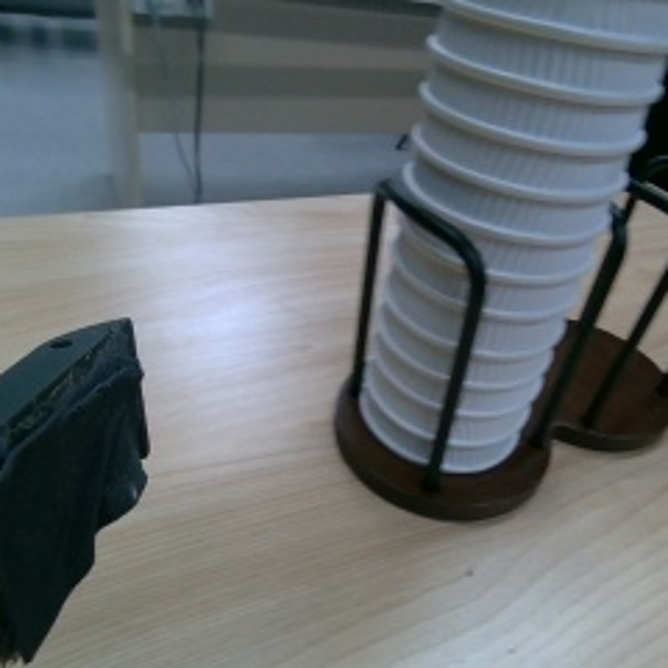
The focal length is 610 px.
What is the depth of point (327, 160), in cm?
246.6
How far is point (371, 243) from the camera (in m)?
0.253
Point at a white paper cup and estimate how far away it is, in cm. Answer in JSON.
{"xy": [571, 62], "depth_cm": 17.2}
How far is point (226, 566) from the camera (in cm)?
22.7
